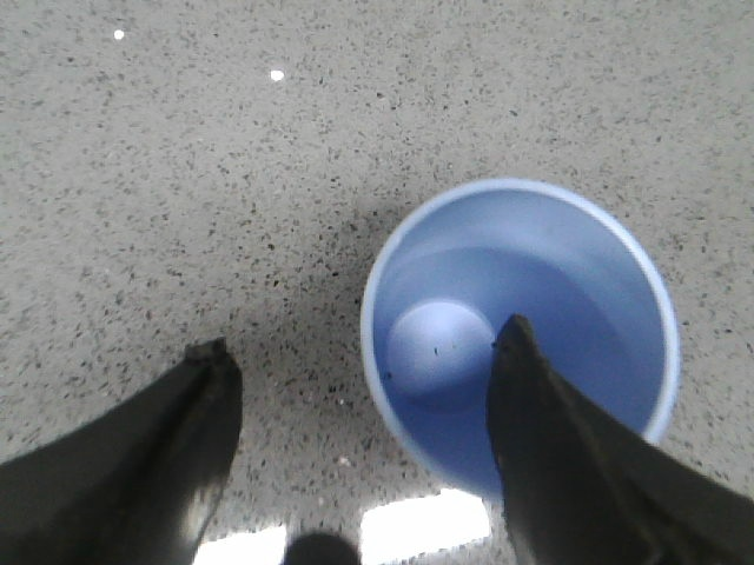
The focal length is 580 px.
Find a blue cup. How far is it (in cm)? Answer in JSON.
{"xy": [496, 247], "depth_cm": 19.1}
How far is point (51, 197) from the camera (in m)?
0.25
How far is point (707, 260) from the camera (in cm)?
26.3
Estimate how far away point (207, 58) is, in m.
0.27
